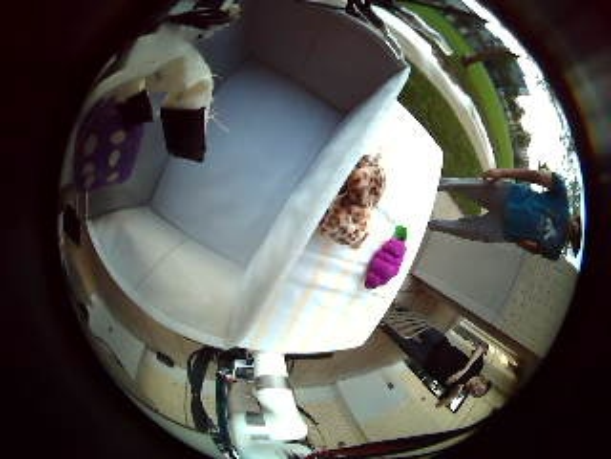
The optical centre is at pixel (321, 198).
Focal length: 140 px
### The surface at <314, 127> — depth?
around 21.7 centimeters

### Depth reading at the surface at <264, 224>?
around 21.7 centimeters

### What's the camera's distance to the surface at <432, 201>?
around 35.9 centimeters

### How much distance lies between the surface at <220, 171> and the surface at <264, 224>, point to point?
around 10.8 centimeters

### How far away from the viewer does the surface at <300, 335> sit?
around 28.8 centimeters

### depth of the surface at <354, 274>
around 30.1 centimeters

